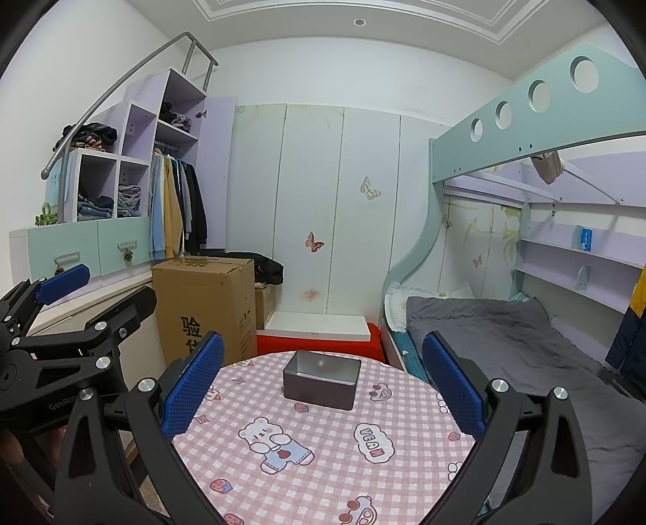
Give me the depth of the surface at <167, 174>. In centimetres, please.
111.7 cm

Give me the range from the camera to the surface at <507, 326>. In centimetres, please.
112.8 cm

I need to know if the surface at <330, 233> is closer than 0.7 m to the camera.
No

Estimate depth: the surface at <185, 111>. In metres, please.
1.401 m

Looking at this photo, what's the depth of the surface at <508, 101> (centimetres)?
60.1 cm

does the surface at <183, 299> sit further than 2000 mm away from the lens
No

